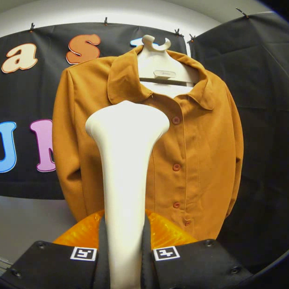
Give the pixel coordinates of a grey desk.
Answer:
(1, 222)

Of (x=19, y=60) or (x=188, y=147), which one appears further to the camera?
(x=19, y=60)

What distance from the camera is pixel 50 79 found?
62.1cm

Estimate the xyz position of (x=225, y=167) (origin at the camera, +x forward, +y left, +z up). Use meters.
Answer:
(0.324, -0.195, -0.061)

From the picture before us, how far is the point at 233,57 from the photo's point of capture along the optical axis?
2.065ft

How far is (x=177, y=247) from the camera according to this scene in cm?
6.9

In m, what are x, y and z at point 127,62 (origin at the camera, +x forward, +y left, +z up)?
(0.236, 0.025, 0.168)

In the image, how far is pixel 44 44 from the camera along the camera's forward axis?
54.6cm

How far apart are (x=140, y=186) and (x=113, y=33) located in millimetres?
1052

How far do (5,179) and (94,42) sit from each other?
1.05 metres

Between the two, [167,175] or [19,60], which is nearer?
[167,175]

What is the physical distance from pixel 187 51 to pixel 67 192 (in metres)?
1.28

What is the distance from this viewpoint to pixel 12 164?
1.893 feet

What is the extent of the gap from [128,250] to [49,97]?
80.8 centimetres

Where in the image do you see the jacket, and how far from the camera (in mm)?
(193,148), 298 mm

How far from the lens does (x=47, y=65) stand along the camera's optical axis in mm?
593

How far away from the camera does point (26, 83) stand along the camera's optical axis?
561mm

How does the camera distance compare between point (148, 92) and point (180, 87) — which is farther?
point (180, 87)

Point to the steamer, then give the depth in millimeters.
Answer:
(125, 157), 121 millimeters

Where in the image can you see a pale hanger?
(158, 63)

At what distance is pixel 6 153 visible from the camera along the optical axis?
555 mm
